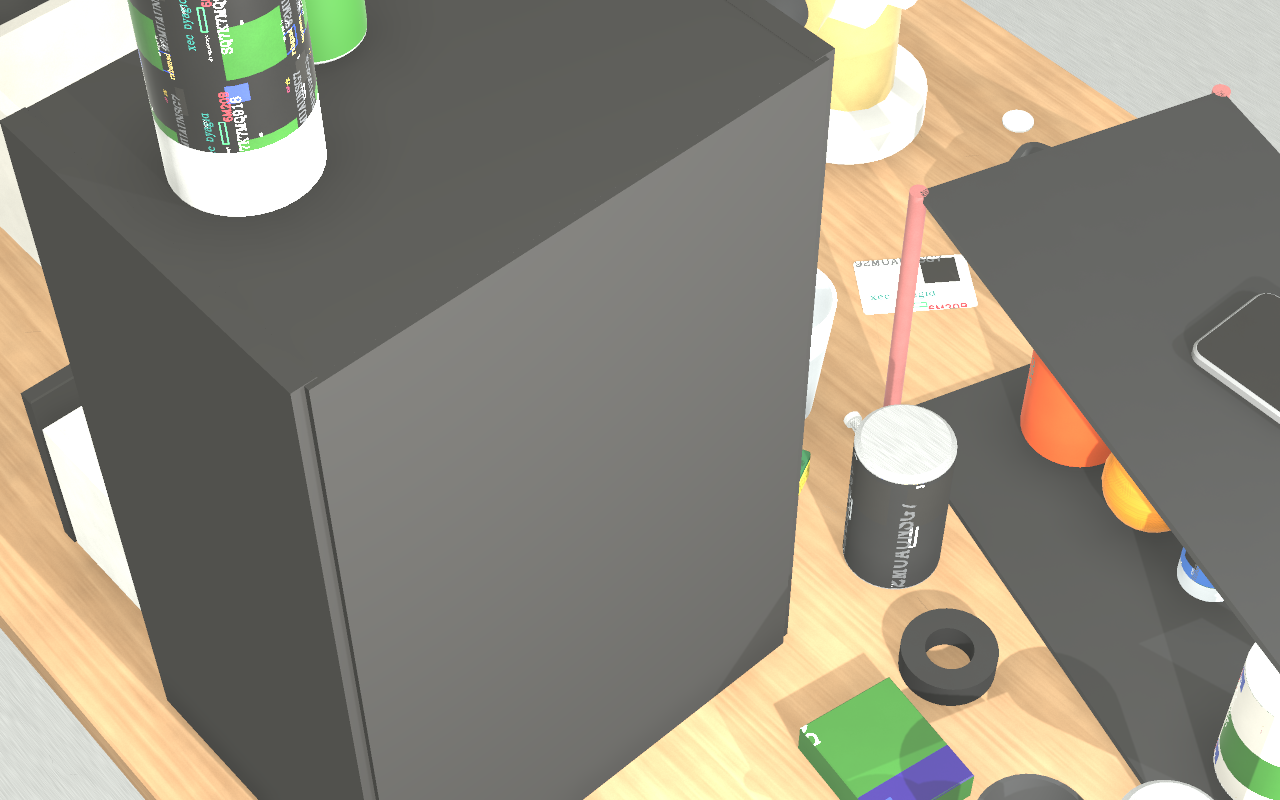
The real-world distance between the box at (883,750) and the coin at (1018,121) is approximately 0.62 m.
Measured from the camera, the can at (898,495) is 1.46 m away.
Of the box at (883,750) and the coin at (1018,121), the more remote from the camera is the coin.
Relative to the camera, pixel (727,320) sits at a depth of 1.21 m.
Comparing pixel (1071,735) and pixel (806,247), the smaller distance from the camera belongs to pixel (806,247).
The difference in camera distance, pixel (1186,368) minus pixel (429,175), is 0.29 m.
